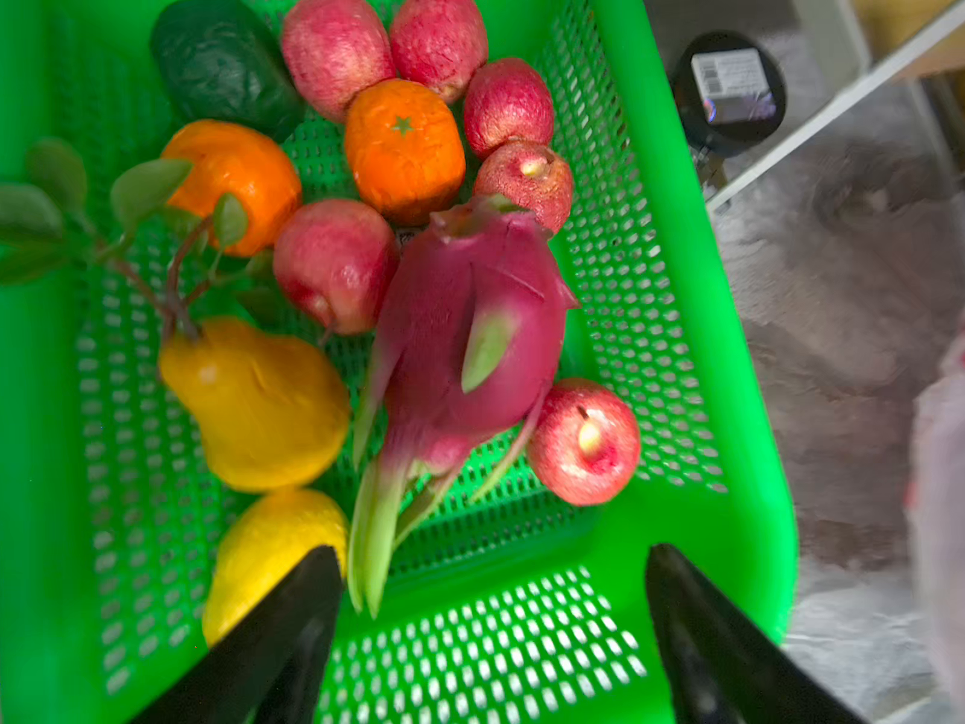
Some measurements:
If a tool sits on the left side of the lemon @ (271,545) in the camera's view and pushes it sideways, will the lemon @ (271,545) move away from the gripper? No.
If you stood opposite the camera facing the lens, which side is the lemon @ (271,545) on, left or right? Right.
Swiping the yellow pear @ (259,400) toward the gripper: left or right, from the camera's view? Right.
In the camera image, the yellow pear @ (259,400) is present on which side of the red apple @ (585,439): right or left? Left.
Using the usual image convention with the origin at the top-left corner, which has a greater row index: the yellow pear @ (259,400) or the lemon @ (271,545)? The lemon.
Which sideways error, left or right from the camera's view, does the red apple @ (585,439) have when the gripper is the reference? Right.
